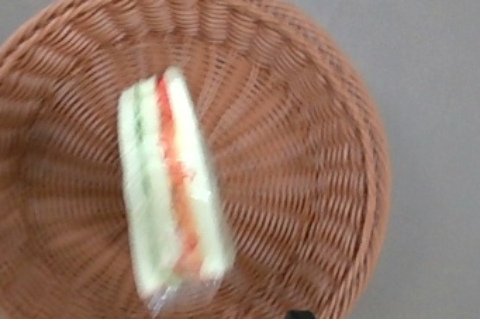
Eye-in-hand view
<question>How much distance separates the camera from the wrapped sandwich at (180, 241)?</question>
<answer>29.9 cm</answer>
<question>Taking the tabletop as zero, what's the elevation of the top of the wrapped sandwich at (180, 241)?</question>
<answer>12.7 cm</answer>
